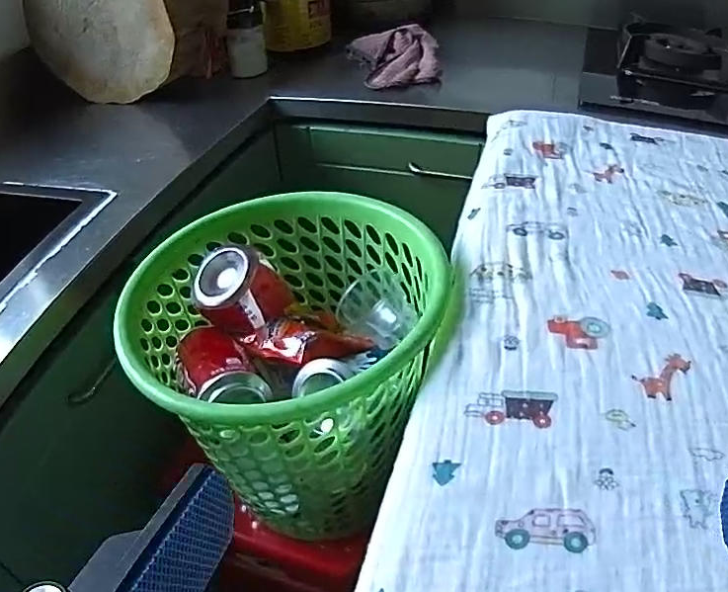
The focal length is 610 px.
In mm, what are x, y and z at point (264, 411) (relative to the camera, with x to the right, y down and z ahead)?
(-62, 70, 367)

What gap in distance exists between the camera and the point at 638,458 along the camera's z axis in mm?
326

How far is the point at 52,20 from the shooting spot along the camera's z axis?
2.816ft

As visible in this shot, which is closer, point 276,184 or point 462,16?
point 276,184

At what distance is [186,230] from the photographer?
0.540m

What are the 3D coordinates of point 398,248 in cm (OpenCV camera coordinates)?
(3.0, -4.1, 52.9)

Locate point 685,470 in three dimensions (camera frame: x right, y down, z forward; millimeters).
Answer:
(186, 105, 313)

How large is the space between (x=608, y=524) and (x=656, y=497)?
34 millimetres

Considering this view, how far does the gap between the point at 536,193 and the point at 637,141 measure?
18.8 cm

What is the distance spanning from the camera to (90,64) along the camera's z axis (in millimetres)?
885

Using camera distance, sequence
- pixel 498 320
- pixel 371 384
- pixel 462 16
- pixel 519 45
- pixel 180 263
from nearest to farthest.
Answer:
pixel 371 384 < pixel 498 320 < pixel 180 263 < pixel 519 45 < pixel 462 16

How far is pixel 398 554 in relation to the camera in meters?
0.302

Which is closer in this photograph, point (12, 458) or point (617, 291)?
point (617, 291)

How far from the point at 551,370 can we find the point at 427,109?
0.495 meters

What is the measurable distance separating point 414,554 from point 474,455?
0.244 ft

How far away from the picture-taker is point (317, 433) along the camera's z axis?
41.6cm

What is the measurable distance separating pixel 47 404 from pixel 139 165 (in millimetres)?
327

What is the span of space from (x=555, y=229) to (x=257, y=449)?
0.309 m

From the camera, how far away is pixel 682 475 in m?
0.311

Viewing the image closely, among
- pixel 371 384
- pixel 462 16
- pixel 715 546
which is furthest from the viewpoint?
pixel 462 16

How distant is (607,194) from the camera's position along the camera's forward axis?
55.4cm

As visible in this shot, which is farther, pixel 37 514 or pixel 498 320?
pixel 37 514

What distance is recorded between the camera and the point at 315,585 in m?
0.561
